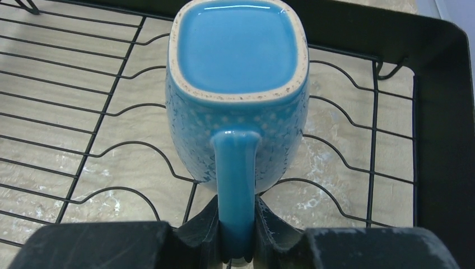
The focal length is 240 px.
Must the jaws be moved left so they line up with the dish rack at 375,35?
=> nope
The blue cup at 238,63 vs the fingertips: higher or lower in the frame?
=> higher
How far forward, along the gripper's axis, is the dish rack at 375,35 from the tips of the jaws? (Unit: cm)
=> 11.1 centimeters
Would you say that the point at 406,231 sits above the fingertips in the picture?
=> nope
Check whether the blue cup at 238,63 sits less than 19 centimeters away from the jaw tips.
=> yep
